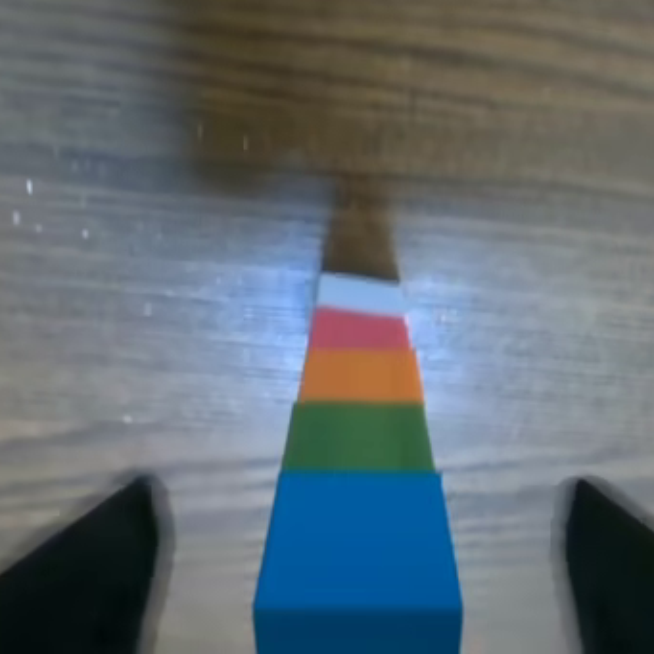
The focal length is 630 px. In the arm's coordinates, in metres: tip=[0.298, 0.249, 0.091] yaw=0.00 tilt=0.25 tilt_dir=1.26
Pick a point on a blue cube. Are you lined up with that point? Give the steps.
Blue cube: pixel (359, 583)
Spot straight below the gripper: (369, 501)
Offset right in the image ≈ -0.001 m
Offset up in the image ≈ 0.001 m
Image right, in the arm's axes = (cos(yaw), sin(yaw)) = (cos(0.00), sin(0.00)) = (1.000, 0.000)
Image up, in the arm's axes = (-sin(yaw), cos(yaw)) = (0.000, 1.000)
Move = offset right · image right + offset up · image up = -0.001 · (1.000, 0.000) + 0.001 · (0.000, 1.000) = (-0.001, 0.001) m
Target = tip + move = (0.298, 0.249) + (-0.001, 0.001) = (0.297, 0.250) m
Length of the move = √((-0.001)² + 0.001²) = 0.001 m
Lined up (within 0.02 m)? 0.001 < 0.02, so yes
